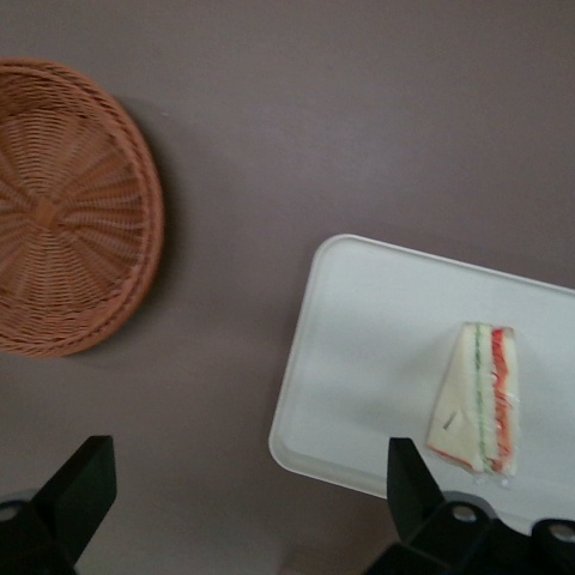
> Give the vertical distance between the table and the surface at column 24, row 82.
4.5 cm
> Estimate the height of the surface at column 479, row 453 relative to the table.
6.6 cm
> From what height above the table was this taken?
48.0 cm
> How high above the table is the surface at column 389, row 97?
0.0 cm
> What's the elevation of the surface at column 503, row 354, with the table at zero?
2.1 cm
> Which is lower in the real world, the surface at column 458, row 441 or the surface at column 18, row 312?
the surface at column 18, row 312
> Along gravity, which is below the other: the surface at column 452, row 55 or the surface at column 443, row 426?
the surface at column 452, row 55
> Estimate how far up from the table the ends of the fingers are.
33.0 cm
